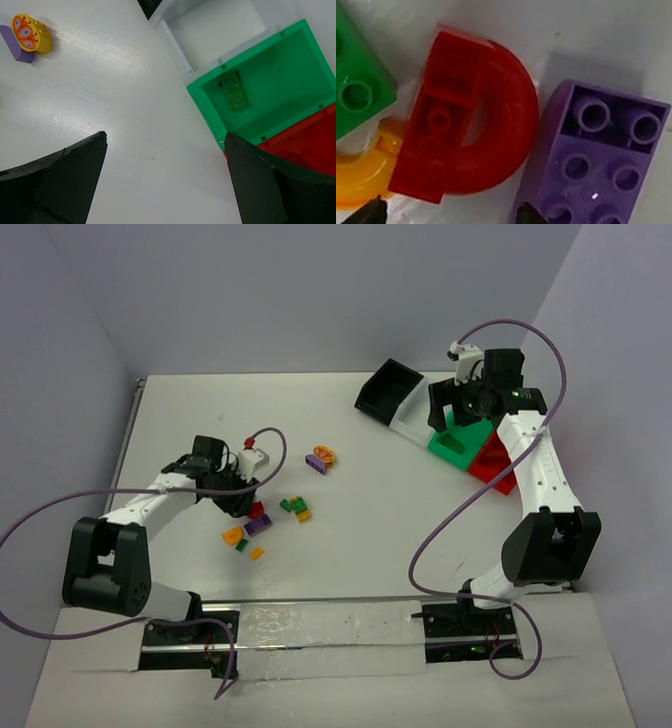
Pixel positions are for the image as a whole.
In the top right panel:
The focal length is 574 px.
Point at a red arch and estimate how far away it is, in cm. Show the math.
Location: (465, 126)
Endpoints: (450, 193), (496, 44)
Span in the image = sqrt((496 - 450)**2 + (193 - 44)**2) = 156 px
Physical span ~ 4.7 cm
Distance = focal length * physical span / span in the image = 574 * 4.7 / 156 = 17.3 cm
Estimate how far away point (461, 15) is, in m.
0.17
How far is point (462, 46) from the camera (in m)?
0.16
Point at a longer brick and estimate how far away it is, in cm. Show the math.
Location: (596, 169)
Endpoints: (531, 151), (640, 189)
Span in the image = sqrt((640 - 531)**2 + (189 - 151)**2) = 115 px
Physical span ~ 3.4 cm
Distance = focal length * physical span / span in the image = 574 * 3.4 / 115 = 17.0 cm
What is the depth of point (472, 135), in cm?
17.8
